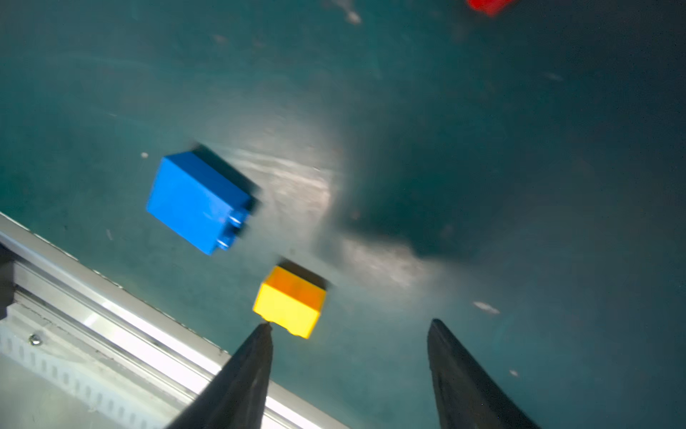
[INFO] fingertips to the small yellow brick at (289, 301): 0.039 m
